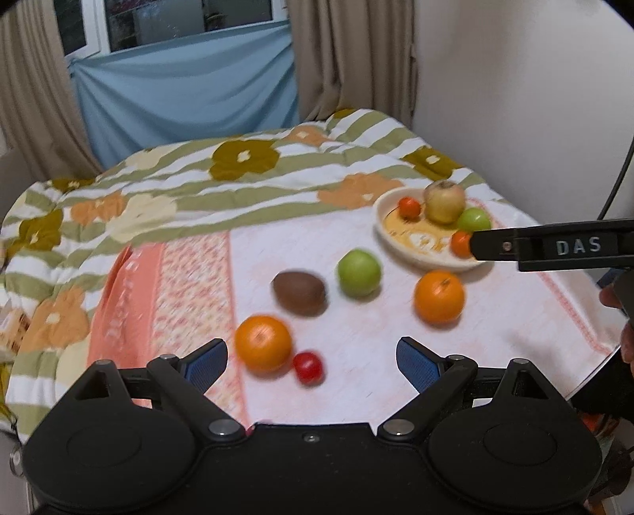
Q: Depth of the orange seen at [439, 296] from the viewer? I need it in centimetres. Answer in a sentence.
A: The camera sees the orange seen at [439, 296] at a depth of 29 cm.
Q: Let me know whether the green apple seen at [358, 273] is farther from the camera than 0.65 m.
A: No
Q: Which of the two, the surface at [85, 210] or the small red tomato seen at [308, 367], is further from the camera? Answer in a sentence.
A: Comparing how far the surface at [85, 210] and the small red tomato seen at [308, 367] are from the camera, the farther is the surface at [85, 210].
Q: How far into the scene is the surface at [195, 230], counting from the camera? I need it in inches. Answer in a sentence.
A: The camera sees the surface at [195, 230] at a depth of 31 in.
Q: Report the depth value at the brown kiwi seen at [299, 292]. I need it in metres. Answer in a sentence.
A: The brown kiwi seen at [299, 292] sits 0.32 m from the camera.
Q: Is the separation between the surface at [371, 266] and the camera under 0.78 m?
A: Yes
